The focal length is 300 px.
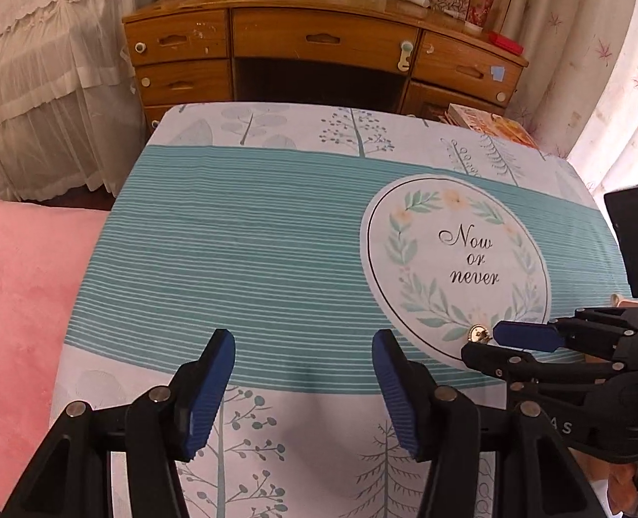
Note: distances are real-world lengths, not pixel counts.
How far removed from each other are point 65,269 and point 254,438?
0.366m

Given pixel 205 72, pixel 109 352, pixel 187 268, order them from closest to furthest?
pixel 109 352, pixel 187 268, pixel 205 72

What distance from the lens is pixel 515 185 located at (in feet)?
1.020

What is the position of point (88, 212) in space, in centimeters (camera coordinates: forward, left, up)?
(37.5, 36.4, 7.2)

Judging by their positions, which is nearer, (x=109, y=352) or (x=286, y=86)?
(x=109, y=352)

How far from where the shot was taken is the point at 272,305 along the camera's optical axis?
0.202m

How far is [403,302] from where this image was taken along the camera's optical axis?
0.213 m

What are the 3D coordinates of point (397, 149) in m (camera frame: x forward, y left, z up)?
(0.311, -0.087, 0.120)

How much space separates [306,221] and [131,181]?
0.593ft

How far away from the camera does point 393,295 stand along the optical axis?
215mm

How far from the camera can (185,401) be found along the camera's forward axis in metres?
0.073

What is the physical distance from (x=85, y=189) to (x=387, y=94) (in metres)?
1.189

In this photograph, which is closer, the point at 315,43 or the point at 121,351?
the point at 121,351

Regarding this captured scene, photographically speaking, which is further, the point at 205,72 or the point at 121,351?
the point at 205,72

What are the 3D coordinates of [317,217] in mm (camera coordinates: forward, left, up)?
(247, 2, 34)

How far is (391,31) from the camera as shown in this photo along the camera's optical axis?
1.918 feet

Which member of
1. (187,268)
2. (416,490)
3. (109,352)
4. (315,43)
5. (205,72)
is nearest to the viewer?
(416,490)

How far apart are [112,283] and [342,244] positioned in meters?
0.184

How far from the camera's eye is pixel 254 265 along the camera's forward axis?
0.217m

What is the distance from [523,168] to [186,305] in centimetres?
43.0

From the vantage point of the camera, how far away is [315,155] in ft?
0.951

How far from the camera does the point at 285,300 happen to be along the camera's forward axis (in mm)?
205

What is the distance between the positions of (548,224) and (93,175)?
1326 millimetres
